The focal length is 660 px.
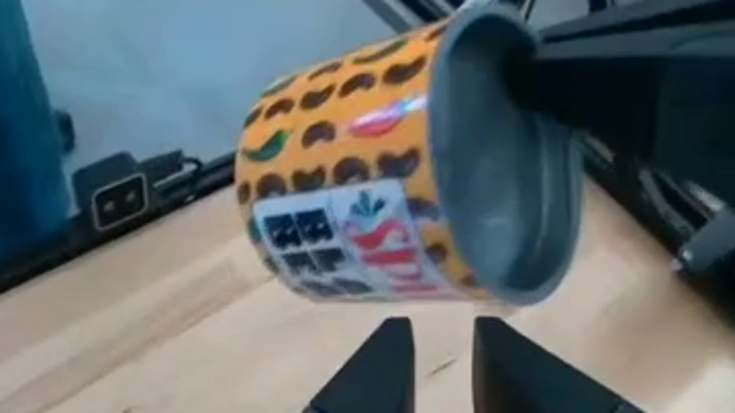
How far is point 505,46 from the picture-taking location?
16.0cm

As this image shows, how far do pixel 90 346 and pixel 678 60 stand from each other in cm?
43.8

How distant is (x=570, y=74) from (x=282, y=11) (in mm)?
2029

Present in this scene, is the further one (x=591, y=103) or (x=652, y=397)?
(x=652, y=397)

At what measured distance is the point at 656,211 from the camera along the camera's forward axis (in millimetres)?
661

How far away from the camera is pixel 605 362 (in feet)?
1.837

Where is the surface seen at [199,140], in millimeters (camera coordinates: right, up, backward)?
(-423, 165, -1681)

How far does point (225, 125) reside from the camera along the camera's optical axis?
173.1cm

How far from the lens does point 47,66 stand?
1709 mm

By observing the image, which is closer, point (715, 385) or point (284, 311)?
point (284, 311)

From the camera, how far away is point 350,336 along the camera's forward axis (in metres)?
0.518

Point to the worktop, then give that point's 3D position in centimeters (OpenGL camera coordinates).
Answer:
[29, 409], at (-22.2, -13.4, -42.9)

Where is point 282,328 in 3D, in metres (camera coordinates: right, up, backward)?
(-0.065, -0.094, -0.508)

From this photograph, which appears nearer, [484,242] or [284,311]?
[484,242]

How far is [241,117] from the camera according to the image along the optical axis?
5.771 ft

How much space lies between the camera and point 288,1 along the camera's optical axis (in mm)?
2114

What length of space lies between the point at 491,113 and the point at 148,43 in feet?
6.060

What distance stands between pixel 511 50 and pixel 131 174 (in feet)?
1.302
